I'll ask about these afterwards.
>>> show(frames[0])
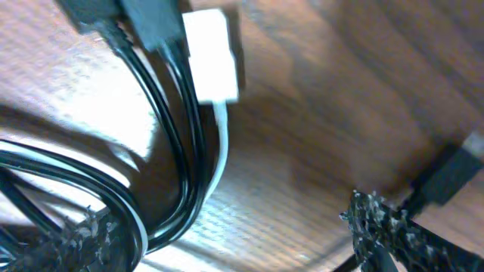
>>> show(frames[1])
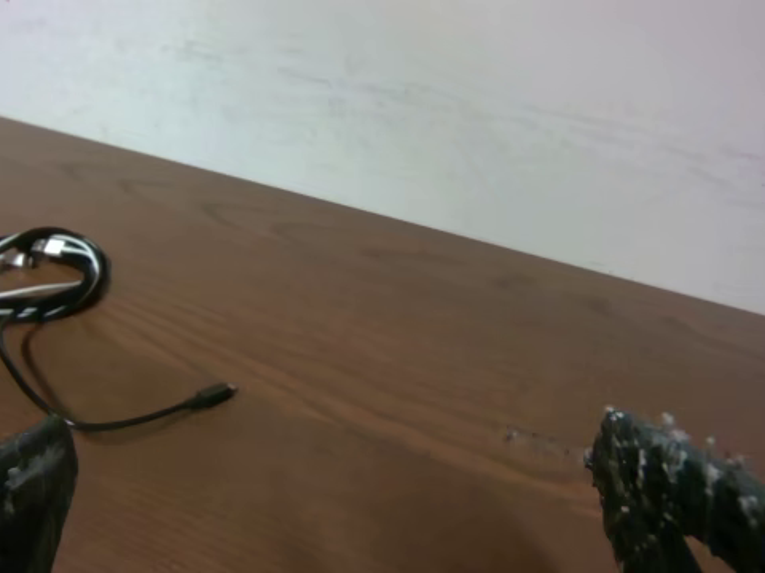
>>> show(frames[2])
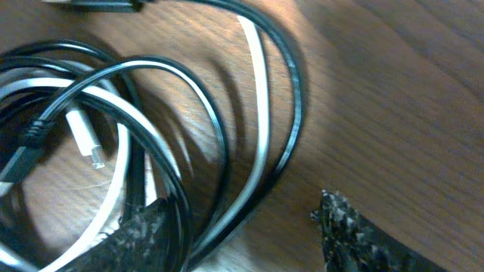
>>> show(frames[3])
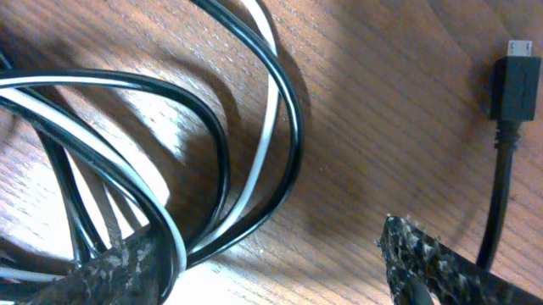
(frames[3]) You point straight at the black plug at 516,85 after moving 8.3 cm right and 5.3 cm up.
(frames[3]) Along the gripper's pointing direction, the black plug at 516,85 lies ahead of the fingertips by 2.1 cm.
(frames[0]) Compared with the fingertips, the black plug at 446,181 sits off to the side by 7.8 cm right.
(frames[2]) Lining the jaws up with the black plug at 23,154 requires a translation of 8.5 cm left and 2.4 cm up.
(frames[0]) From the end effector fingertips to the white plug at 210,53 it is 6.4 cm.
